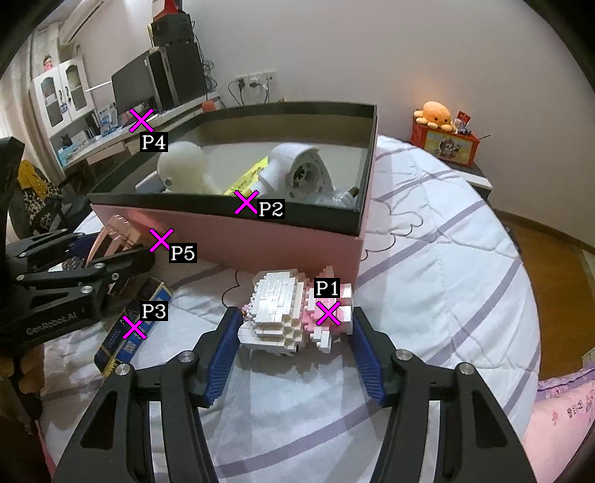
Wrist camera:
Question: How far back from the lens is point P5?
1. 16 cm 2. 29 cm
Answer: 1. 16 cm

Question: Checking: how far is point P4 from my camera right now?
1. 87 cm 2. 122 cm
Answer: 1. 87 cm

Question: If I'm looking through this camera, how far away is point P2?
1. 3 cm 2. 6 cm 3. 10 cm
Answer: 3. 10 cm

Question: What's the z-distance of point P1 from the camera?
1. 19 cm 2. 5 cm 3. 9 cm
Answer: 3. 9 cm

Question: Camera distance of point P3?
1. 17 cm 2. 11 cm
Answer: 2. 11 cm

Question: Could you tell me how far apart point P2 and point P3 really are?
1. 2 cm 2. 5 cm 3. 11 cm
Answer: 3. 11 cm

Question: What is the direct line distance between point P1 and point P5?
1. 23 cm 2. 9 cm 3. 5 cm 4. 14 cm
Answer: 4. 14 cm

